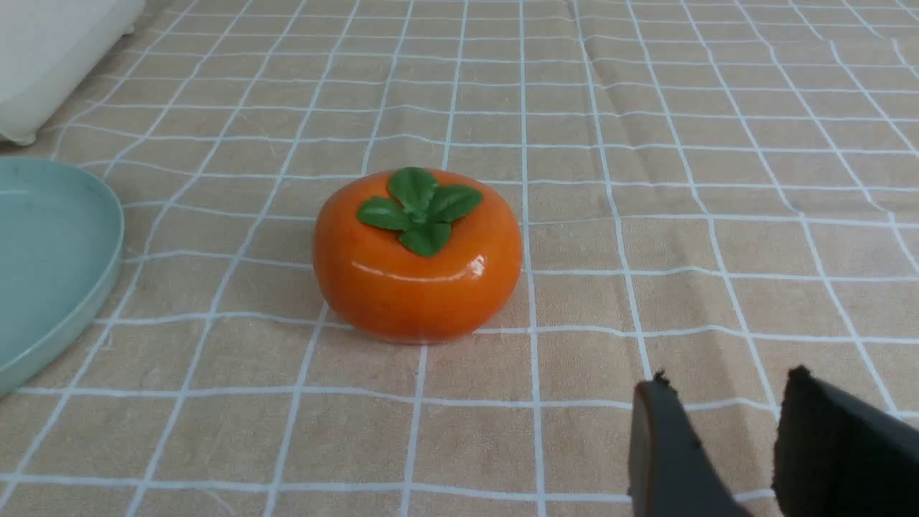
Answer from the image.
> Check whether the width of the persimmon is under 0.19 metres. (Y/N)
Y.
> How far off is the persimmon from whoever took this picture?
0.254 metres.
